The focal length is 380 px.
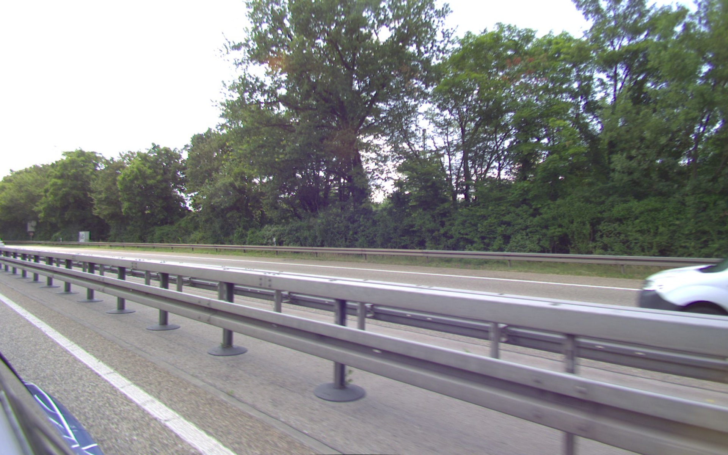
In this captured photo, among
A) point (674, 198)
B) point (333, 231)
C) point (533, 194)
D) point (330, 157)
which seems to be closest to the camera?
point (674, 198)

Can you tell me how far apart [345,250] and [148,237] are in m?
32.1

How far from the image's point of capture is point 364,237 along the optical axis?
24626 mm

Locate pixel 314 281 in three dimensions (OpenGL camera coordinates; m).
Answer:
(-1.68, -2.05, -14.60)

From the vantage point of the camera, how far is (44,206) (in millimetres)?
69512

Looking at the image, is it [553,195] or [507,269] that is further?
[553,195]

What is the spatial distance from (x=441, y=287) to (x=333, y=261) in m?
11.3

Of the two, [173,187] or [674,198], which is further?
[173,187]

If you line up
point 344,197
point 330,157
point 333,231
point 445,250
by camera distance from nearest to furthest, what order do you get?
point 445,250, point 330,157, point 333,231, point 344,197

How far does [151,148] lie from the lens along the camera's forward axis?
152 ft

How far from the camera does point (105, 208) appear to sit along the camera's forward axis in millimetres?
49028

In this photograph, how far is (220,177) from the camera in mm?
39483

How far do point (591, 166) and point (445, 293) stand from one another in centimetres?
1294

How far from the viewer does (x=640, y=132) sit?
14.3m

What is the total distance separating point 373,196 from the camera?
22920 millimetres

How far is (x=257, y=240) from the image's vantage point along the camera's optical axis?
1255 inches

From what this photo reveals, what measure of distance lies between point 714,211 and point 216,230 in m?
33.3

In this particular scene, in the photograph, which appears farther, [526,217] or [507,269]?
[526,217]

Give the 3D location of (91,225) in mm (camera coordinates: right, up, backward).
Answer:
(-41847, 68, -59431)

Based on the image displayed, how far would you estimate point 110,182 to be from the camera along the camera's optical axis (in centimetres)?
5100

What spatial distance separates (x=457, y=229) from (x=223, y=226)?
2293cm

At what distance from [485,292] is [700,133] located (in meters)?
10.5

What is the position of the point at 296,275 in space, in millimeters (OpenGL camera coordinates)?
(-2682, -2106, -16473)
